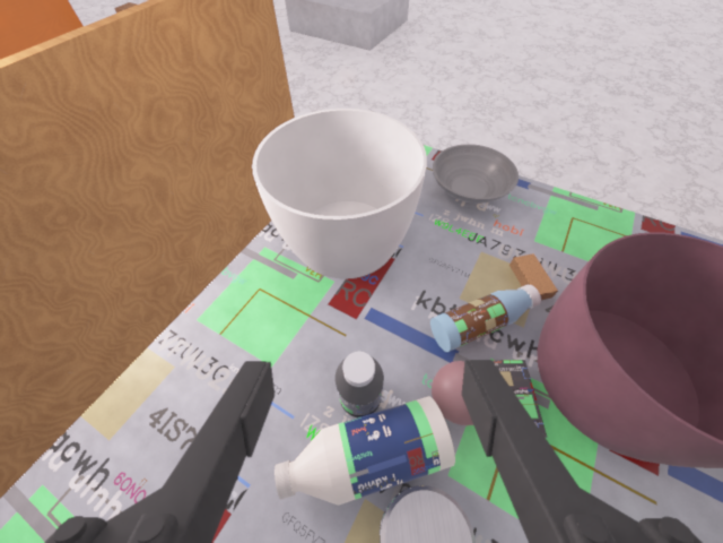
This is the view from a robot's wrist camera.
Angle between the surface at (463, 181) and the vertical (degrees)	88
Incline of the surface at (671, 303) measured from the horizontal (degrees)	82
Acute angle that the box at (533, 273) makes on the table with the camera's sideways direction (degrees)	77
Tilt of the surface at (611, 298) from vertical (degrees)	12
